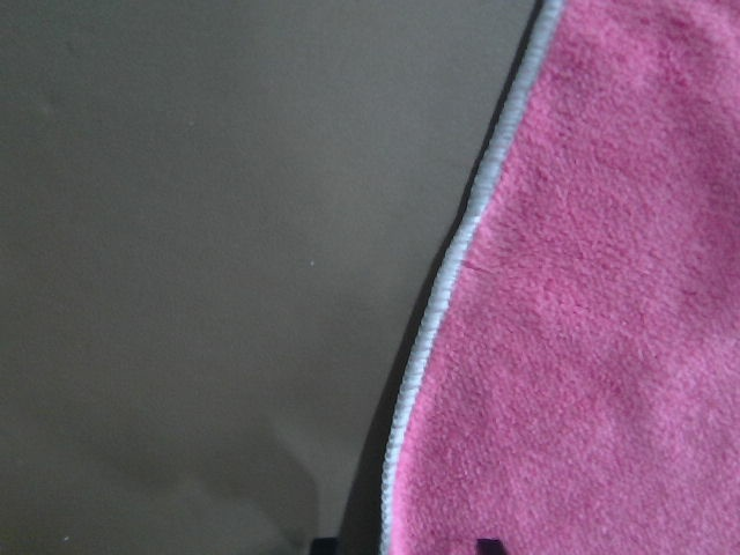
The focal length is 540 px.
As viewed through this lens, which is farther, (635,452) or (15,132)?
(635,452)

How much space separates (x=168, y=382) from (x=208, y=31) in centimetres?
10.4

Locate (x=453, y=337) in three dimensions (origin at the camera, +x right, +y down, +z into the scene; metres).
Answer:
(0.026, 0.018, 0.167)

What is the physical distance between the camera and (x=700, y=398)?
0.572ft

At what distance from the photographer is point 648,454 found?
0.572 ft

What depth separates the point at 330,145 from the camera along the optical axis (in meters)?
0.161

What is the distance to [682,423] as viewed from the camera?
175 mm

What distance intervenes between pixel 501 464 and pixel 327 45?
0.457 ft

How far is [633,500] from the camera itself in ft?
0.574

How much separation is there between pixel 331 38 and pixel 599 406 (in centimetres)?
14.1

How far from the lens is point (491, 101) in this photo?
164 millimetres

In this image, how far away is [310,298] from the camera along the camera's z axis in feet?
0.538

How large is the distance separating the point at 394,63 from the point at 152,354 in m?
0.114

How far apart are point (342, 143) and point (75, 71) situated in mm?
79

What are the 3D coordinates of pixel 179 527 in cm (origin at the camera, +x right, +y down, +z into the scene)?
(-5.9, 7.6, 16.6)

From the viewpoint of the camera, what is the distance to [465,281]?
0.166m

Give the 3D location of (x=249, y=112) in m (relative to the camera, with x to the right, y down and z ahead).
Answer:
(-0.036, -0.050, 0.159)

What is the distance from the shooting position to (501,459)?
17.1 centimetres

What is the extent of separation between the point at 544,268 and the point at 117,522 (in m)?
0.153
